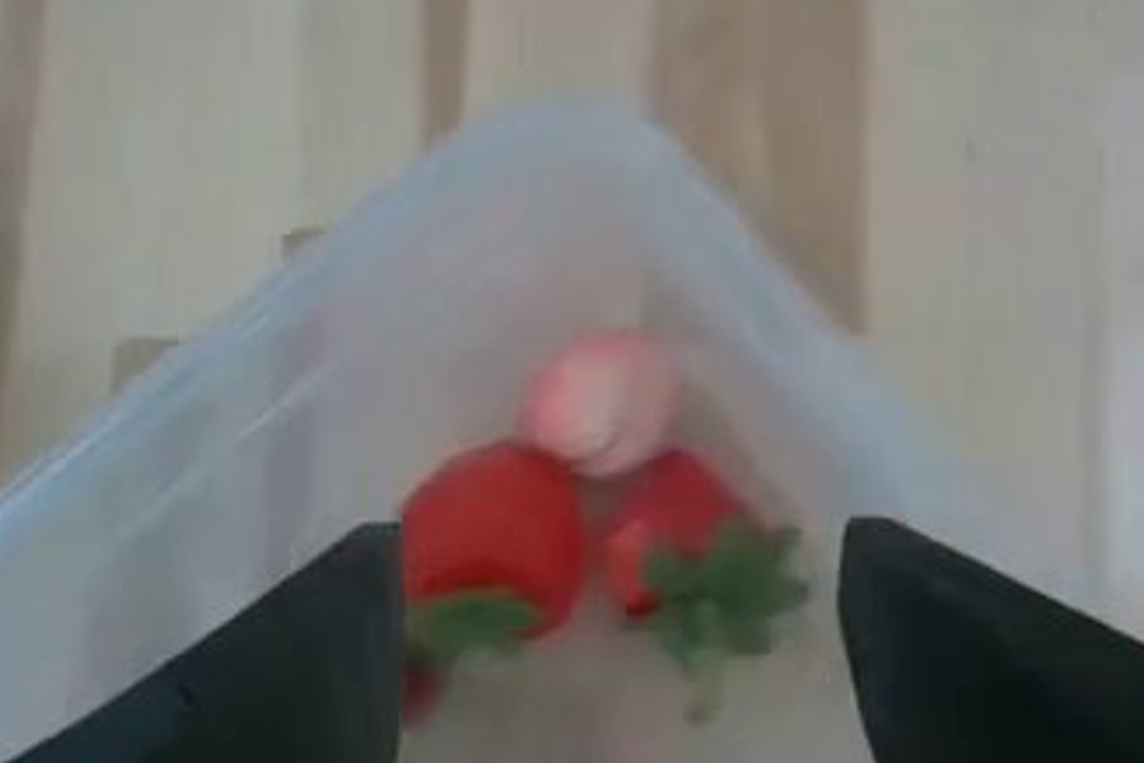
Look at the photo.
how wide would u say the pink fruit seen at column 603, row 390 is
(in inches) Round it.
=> 1 inch wide.
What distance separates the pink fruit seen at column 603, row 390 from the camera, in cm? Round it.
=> Depth: 22 centimetres.
